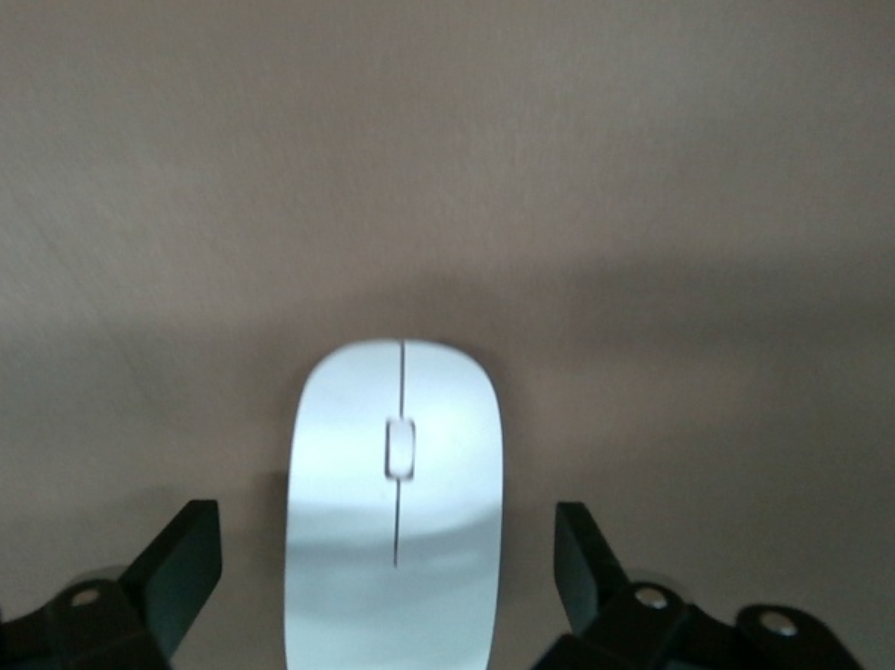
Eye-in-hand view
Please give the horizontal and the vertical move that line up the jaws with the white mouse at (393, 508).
Right: 3 mm; up: 16 mm.
